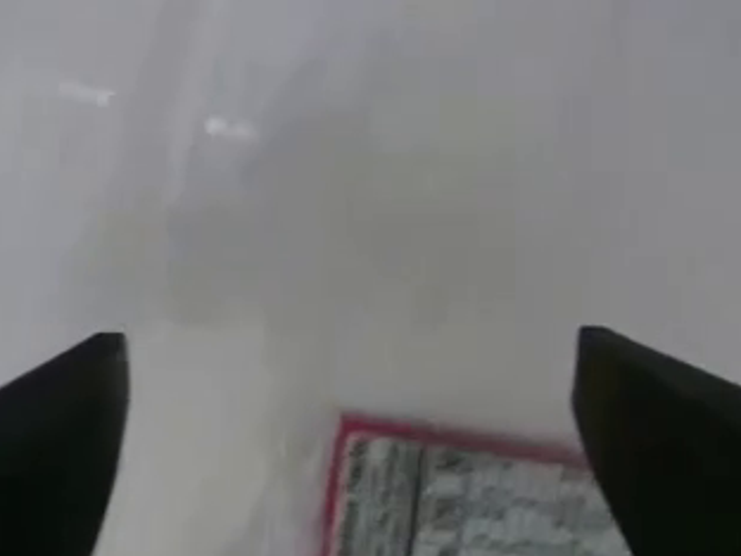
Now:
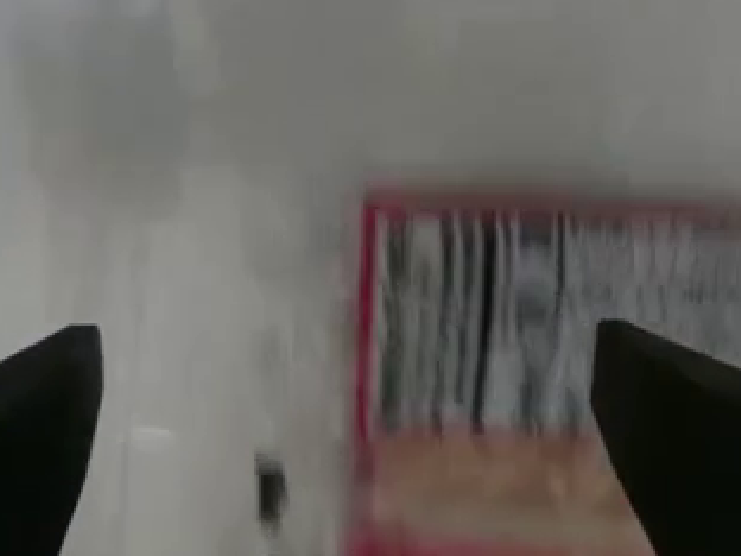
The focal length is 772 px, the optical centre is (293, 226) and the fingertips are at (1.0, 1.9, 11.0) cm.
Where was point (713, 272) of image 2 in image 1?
[573, 509]
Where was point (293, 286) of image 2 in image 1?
[281, 478]
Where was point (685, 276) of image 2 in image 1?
[552, 509]
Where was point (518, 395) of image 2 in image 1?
out of view
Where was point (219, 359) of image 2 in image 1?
[220, 526]
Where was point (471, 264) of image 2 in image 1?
[406, 479]
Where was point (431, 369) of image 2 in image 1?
[373, 552]
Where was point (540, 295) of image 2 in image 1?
[452, 507]
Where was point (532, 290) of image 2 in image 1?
[446, 503]
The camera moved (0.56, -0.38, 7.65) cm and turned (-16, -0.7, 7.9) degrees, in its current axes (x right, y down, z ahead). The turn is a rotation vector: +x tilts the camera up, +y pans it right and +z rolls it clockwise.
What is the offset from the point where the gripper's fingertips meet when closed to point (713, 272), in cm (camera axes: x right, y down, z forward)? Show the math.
In image 1: (573, 509)
Lens distortion: small
Without the rotation = (573, 509) rotated by (16, 0.7, -7.9) degrees = (589, 244)
Shift in x = 589 - 713 = -124 px
Pixels from centre = 589 - 293 = 296 px
Depth = (focal length * move right - pixels from centre * move ahead) / shift = (772 * 0.56 - 296 * 7.65) / (-124) = (432.32 - 2264.4) / (-124) = -1832.08 / (-124) = 14.8 cm
Right of the camera = (x - centre x) * depth / focal length = (713 - 293) * 14.8 / 772 = 8.1 cm
Down from the camera = (y - centre y) * depth / focal length = (272 - 226) * 14.8 / 772 = 0.9 cm
Offset = (right, down, depth) - fingertips = (8.1, 0.9, 14.8) - (1.0, 1.9, 11.0) = (7.1, -1.0, 3.8) cm
Between the fingers? no
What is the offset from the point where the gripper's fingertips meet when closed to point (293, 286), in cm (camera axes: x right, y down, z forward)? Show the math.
In image 1: (281, 478)
Lens distortion: small
Without the rotation = (281, 478) rotated by (16, 0.7, -7.9) degrees = (309, 253)
Shift in y = 253 - 286 = -33 px
Pixels from centre = 253 - 226 = 27 px
Depth = (focal length * move down - pixels from centre * move ahead) / shift = (772 * (-0.38) - 27 * 7.65) / (-33) = (-293.36 - 206.55) / (-33) = -499.91 / (-33) = 15.1 cm
Right of the camera = (x - centre x) * depth / focal length = (293 - 293) * 15.1 / 772 = 0.0 cm
Down from the camera = (y - centre y) * depth / focal length = (286 - 226) * 15.1 / 772 = 1.2 cm
Offset = (right, down, depth) - fingertips = (0.0, 1.2, 15.1) - (1.0, 1.9, 11.0) = (-1.0, -0.7, 4.1) cm
Between the fingers? no
